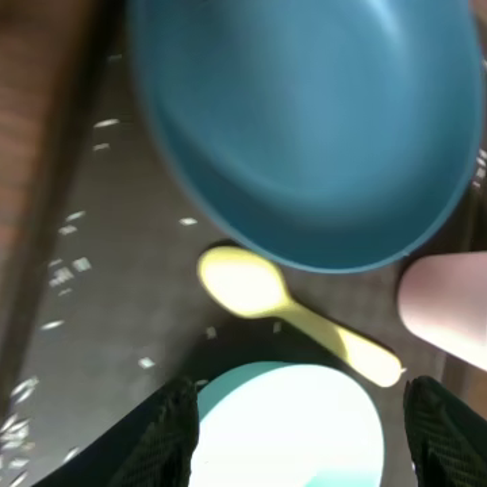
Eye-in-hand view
* **hand-cam up/down offset from the gripper's centerline to the blue bowl located at (311, 96):** Up: 4 centimeters.
* **lens-to-yellow spoon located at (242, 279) distance:** 24 centimeters.
* **the yellow spoon lateral side vs the fingertips:** Left.
